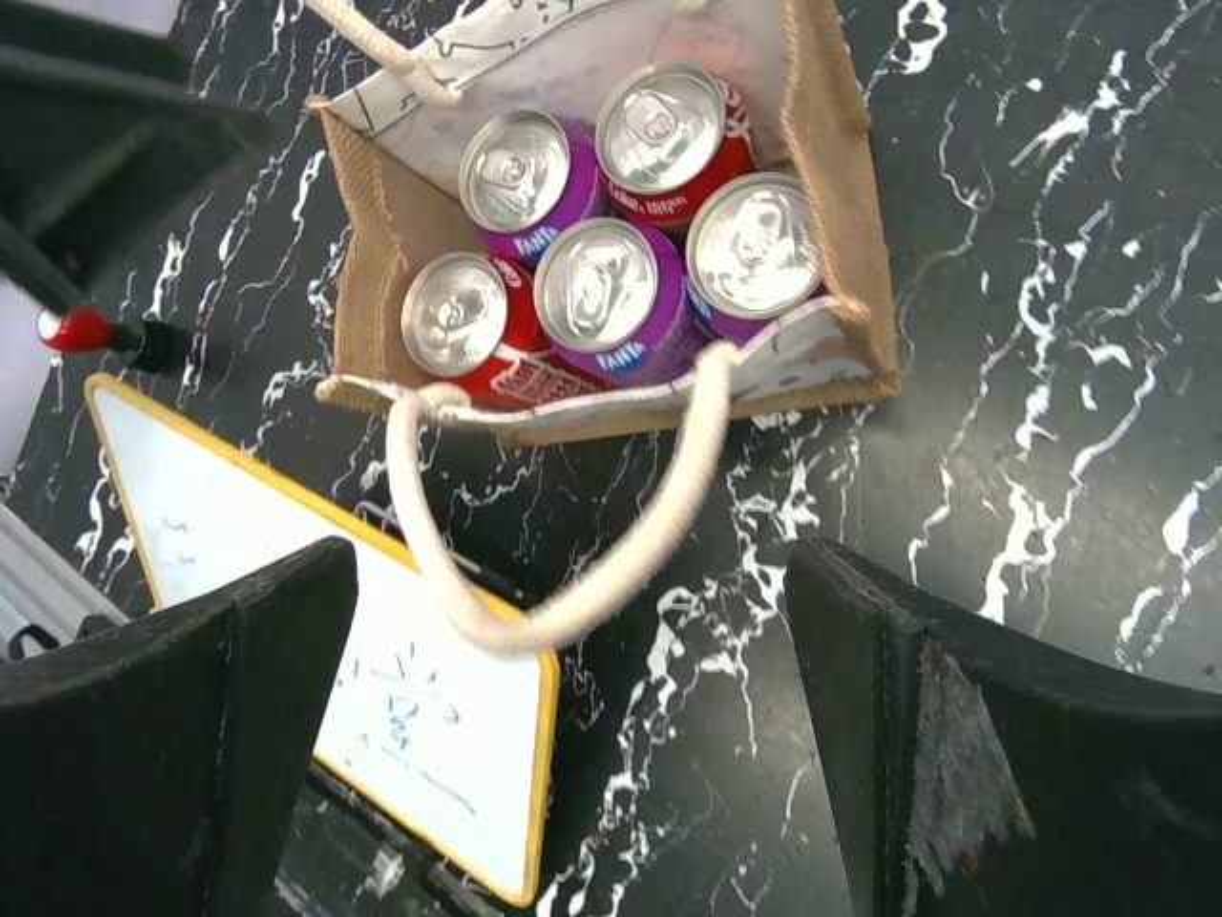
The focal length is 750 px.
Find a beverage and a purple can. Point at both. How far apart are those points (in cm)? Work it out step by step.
Beverage: at (673, 134), depth ≈ 29.0 cm
Purple can: at (527, 170), depth ≈ 31.5 cm
Offset in the image plane ≈ 5.9 cm
Depth offset = 31.5 - 29.0 = 2.5 cm
Straight-line distance = √(offset in the image plane² + depth offset²) = √(5.9² + 2.5²) = 6.4 cm
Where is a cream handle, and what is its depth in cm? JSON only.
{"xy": [554, 625], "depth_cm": 18.4}
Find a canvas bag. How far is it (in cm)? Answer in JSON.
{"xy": [554, 56], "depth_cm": 30.9}
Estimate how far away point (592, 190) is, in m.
0.318
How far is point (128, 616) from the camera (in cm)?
56.0
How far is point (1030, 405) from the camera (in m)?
0.338
